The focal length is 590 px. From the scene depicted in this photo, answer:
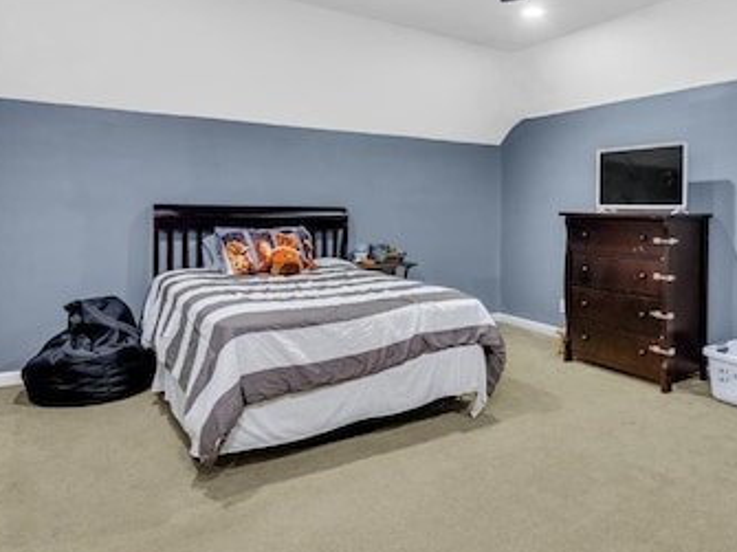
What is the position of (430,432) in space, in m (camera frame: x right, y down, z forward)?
(0.37, 0.85, 3.36)

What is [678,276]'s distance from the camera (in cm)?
387

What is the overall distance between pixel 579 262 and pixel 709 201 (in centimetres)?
109

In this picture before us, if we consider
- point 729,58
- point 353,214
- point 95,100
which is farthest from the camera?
point 353,214

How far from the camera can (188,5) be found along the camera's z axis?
159 inches

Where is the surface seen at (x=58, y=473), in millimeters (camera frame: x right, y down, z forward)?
(-1360, 872, 3129)

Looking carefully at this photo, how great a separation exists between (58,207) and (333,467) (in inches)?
114

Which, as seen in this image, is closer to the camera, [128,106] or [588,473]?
[588,473]

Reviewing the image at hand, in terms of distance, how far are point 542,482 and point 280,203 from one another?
339cm

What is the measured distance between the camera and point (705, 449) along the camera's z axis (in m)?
2.94

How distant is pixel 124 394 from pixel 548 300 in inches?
143

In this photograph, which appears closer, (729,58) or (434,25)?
(729,58)

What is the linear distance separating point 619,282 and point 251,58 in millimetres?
3208

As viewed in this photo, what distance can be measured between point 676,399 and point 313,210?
10.8 feet

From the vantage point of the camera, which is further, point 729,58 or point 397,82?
point 397,82

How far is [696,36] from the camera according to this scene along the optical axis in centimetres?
363

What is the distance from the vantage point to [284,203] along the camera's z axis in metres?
5.31

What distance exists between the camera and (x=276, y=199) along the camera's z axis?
5.27 metres

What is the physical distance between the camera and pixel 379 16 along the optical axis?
173 inches

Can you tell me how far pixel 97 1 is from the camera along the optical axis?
3.89m

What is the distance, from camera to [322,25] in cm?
439

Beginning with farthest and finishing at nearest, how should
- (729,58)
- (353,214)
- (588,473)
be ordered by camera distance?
(353,214) > (729,58) > (588,473)

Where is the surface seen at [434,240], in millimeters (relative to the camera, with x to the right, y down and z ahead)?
(706, -374, 5983)
